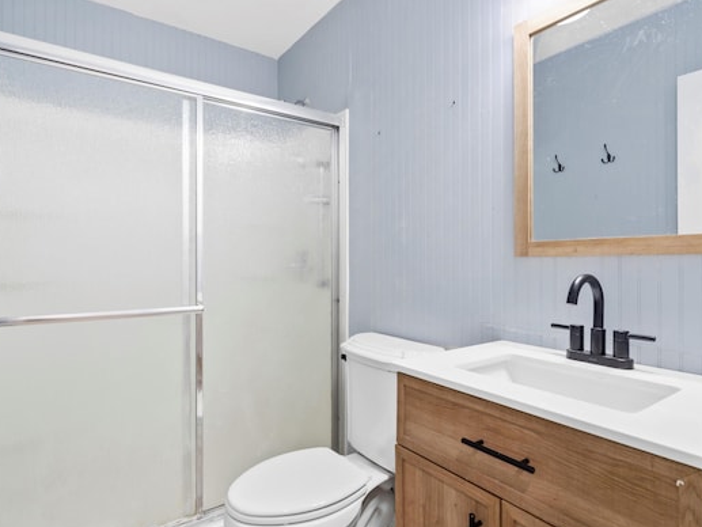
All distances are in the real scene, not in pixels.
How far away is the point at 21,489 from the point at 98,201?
1.02 m

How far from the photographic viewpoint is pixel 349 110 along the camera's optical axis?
200 cm

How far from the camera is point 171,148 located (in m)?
1.61

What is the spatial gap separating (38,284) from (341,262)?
1.23 meters

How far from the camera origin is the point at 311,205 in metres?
1.99

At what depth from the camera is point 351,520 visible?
1.29m

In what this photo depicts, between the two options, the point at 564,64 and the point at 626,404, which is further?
the point at 564,64

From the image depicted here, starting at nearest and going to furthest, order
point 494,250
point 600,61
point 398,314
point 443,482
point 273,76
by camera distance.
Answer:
point 443,482 → point 600,61 → point 494,250 → point 398,314 → point 273,76

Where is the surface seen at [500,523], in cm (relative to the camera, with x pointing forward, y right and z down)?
(83, 29, 52)

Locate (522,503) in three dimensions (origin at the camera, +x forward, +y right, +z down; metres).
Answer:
(0.80, 0.32, 0.45)

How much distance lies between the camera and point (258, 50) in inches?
97.0

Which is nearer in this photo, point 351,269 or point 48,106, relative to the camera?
point 48,106

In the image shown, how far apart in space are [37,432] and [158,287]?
0.63 meters

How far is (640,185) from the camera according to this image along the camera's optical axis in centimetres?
106

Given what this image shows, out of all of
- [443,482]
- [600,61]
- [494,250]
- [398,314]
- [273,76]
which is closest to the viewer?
[443,482]

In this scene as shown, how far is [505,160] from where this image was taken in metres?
1.32

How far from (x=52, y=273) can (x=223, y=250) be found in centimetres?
61

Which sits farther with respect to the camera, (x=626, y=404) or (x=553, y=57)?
(x=553, y=57)

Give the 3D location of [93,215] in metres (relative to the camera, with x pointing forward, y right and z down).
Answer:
(1.45, -0.94, -0.18)

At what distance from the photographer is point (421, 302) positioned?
1603mm

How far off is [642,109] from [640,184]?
0.18 m

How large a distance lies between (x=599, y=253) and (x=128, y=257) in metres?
1.54

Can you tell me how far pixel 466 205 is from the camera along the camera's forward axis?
144 cm
